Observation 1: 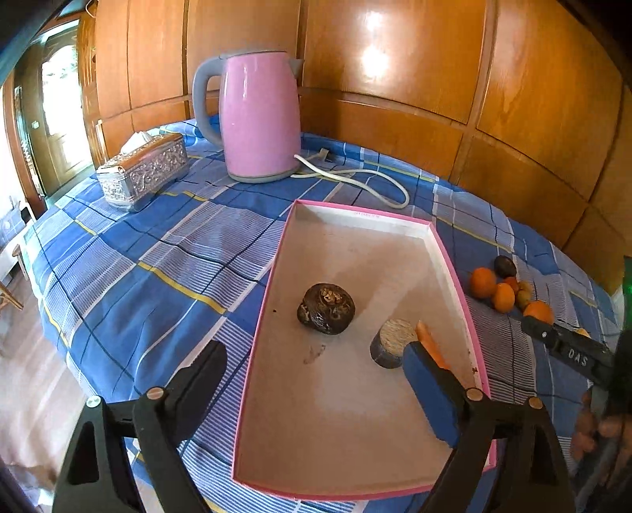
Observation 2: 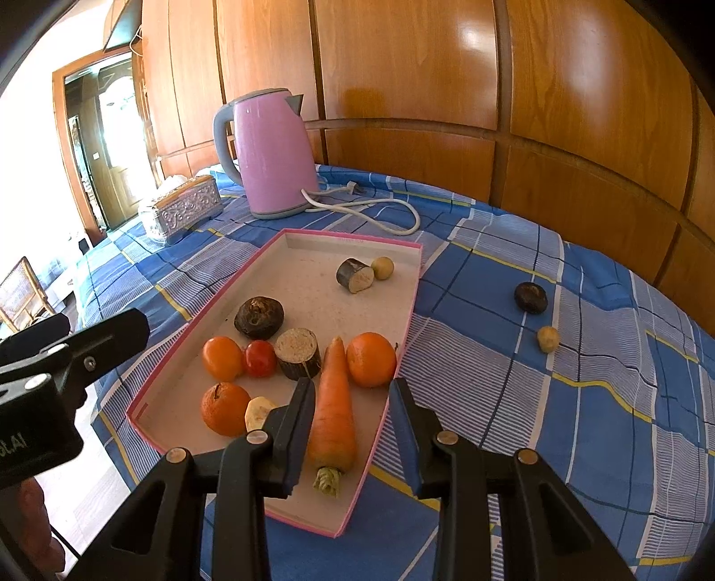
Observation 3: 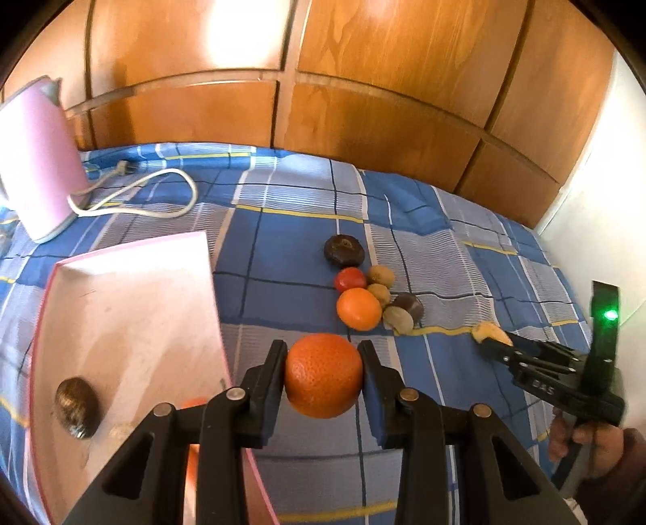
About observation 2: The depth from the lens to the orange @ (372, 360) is 0.191 m.
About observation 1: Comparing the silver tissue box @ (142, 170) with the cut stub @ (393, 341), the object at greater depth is the silver tissue box.
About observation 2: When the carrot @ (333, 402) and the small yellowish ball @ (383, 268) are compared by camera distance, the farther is the small yellowish ball.
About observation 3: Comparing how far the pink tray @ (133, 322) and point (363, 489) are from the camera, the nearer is point (363, 489).
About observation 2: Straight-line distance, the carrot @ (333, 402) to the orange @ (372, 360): 0.041 m.
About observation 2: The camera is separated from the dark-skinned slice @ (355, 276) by 0.278 m.
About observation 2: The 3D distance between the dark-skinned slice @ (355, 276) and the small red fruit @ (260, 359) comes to 0.127 m.
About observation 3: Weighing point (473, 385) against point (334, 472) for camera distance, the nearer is point (334, 472).
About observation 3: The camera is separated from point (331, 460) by 0.142 m.
